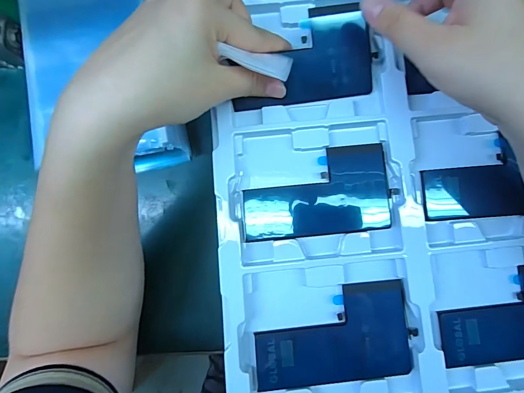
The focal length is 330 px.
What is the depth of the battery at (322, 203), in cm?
24.8
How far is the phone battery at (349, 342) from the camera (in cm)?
23.3
